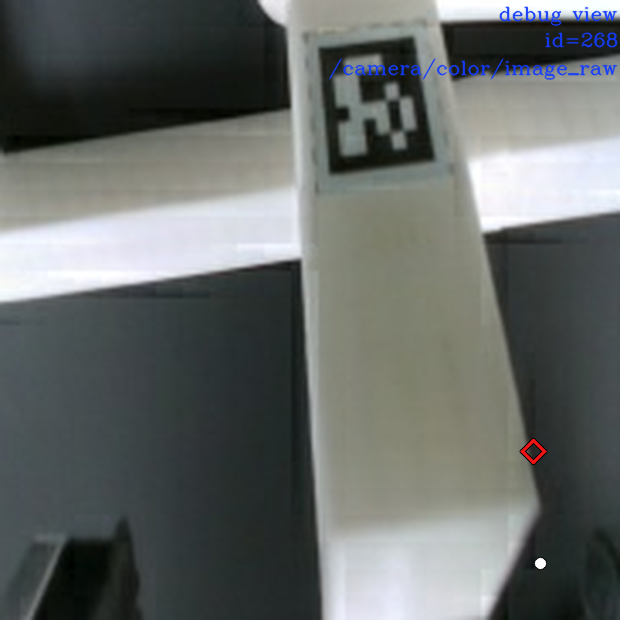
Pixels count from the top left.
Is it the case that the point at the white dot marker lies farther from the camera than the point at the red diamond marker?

yes

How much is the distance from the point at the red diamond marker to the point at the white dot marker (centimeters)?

7.5 cm

